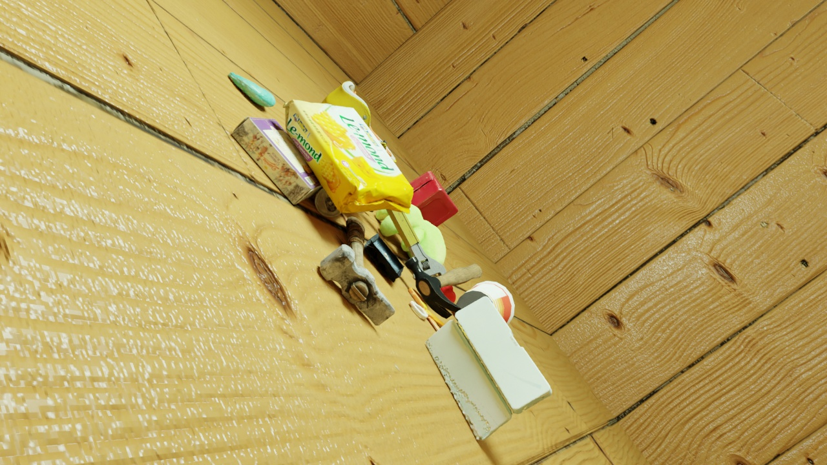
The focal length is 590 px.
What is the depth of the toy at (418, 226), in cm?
136.9
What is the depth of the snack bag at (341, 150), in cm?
101.0
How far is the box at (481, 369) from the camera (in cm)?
91.9
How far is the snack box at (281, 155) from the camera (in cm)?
97.4
